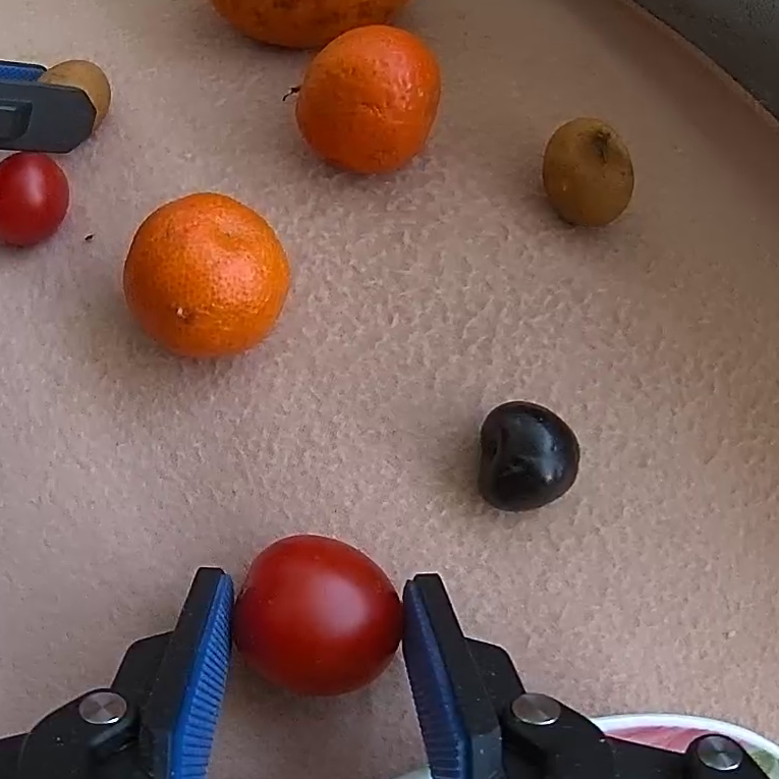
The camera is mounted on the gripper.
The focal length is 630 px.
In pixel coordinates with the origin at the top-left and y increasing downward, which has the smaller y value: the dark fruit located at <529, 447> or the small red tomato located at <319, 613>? The dark fruit.
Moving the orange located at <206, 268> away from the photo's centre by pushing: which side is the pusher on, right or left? Right.
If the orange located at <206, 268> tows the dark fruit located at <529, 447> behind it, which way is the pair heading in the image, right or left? Left.
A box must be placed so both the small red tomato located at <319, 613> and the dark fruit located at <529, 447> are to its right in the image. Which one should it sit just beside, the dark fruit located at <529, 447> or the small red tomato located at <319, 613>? The small red tomato.
